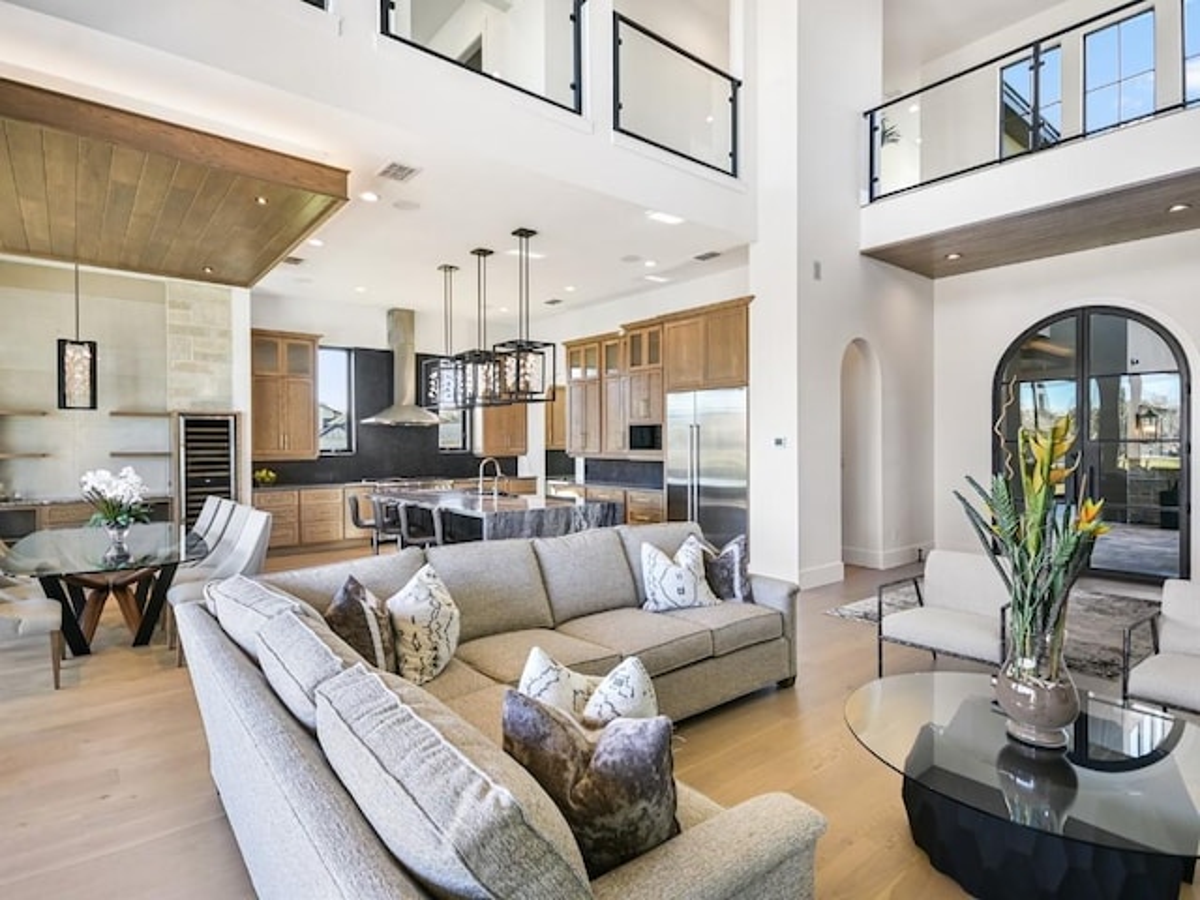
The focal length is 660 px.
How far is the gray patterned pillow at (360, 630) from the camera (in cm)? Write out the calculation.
Edge pixels: (327, 608), (397, 671)
True size ≈ 34.9 cm
Size in pixels = √((397 - 327)² + (671 - 608)²) = 94 px
Depth = focal length × true size / size in pixels = 660 × 34.9 / 94 = 245.0 cm
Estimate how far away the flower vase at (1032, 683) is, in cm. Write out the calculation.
Edge pixels: (1047, 634), (1047, 749)
True size ≈ 36.1 cm
Size in pixels = 749 - 634 = 115 px
Depth = focal length × true size / size in pixels = 660 × 36.1 / 115 = 207.2 cm
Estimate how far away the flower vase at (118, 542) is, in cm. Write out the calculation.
Edge pixels: (117, 525), (119, 564)
True size ≈ 25.8 cm
Size in pixels = √((119 - 117)² + (564 - 525)²) = 39 px
Depth = focal length × true size / size in pixels = 660 × 25.8 / 39 = 436.6 cm
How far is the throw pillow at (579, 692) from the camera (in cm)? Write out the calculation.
Edge pixels: (517, 686), (657, 699)
True size ≈ 36.1 cm
Size in pixels = √((657 - 517)² + (699 - 686)²) = 141 px
Depth = focal length × true size / size in pixels = 660 × 36.1 / 141 = 169.0 cm
